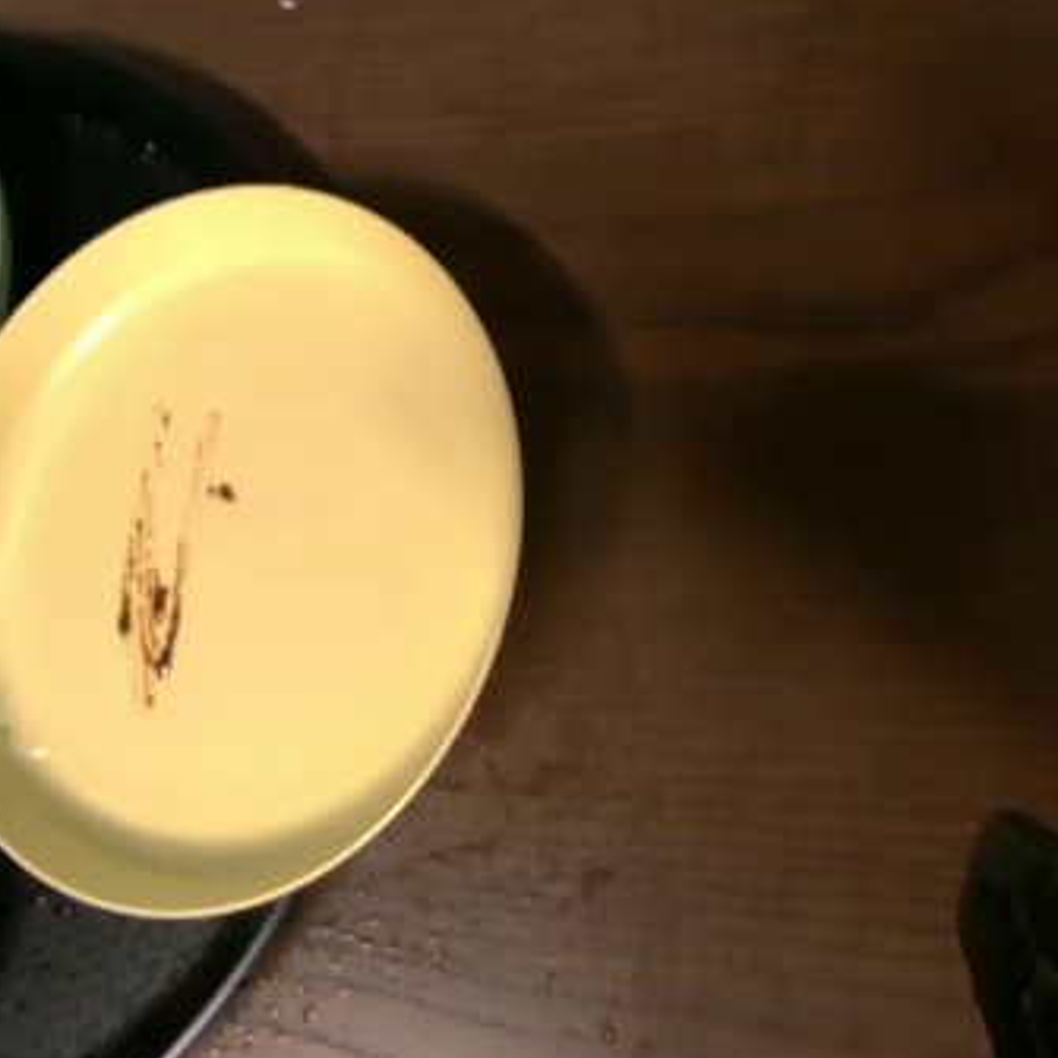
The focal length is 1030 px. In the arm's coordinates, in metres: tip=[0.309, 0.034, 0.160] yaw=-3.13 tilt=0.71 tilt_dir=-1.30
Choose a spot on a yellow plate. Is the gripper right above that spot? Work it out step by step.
Yellow plate: pixel (219, 535)
Where the gripper would land: (599, 833)
Error right in the picture ≈ -0.099 m
Error up in the picture ≈ 0.078 m
Picture right, in the arm's axes = (cos(yaw), sin(yaw)) = (cos(-3.13), sin(-3.13)) = (-1.000, -0.012)
Picture up, in the arm's axes = (-sin(yaw), cos(yaw)) = (0.012, -1.000)
Move = error right * picture right + error up * picture up = -0.099 * (-1.000, -0.012) + 0.078 * (0.012, -1.000) = (0.100, -0.077) m
Target = tip + move = (0.309, 0.034) + (0.100, -0.077) = (0.409, -0.043) m
Distance to move = sqrt(0.100^2 + (-0.077)^2) = 0.126 m
Lined up (within 0.02 m)? 0.126 >= 0.02, so no
